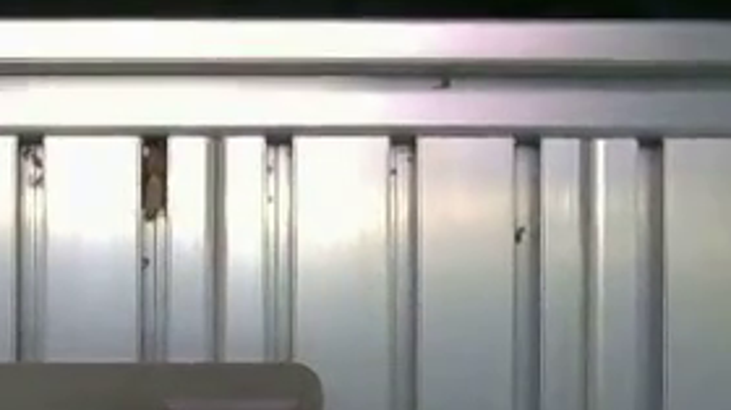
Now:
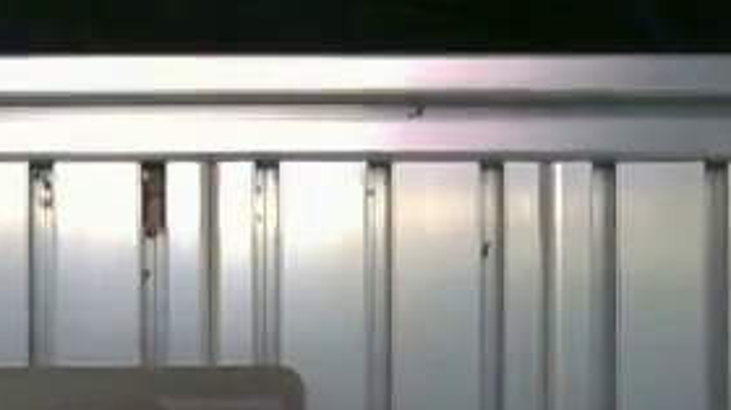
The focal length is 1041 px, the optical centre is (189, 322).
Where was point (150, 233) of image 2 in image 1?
[149, 217]
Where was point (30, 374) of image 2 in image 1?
[17, 371]
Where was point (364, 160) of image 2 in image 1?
[386, 136]
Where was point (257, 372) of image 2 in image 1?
[269, 369]
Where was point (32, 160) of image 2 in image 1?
[21, 135]
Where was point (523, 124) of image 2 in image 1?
[561, 96]
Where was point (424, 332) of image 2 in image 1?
[453, 327]
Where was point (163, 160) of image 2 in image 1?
[165, 135]
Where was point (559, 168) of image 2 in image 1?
[602, 145]
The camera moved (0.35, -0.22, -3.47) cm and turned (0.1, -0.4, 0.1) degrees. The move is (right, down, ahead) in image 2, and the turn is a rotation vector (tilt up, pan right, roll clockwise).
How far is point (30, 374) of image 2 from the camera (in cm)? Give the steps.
Same point in image 1: (17, 371)
Lens distortion: small
Corrected for the turn = (17, 371) rotated by (-0.1, 0.4, -0.1) degrees = (25, 373)
Disparity in x = 25 - 30 = -5 px, too small to triangulate
Estimated depth ≈ 36.2 cm
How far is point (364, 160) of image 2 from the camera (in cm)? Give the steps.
Same point in image 1: (386, 136)
Lens distortion: small
Corrected for the turn = (386, 136) rotated by (-0.1, 0.4, -0.1) degrees = (393, 137)
Disparity in x = 393 - 364 = 29 px
Pixels from centre = 393 - 189 = 204 px
Depth = (focal length · move right - pixels from centre · move ahead) / disparity = (1041 · 0.35 - 204 · (-3.47)) / 29 = (364.35 - (-707.88)) / 29 = 1072.23 / 29 = 37.0 cm
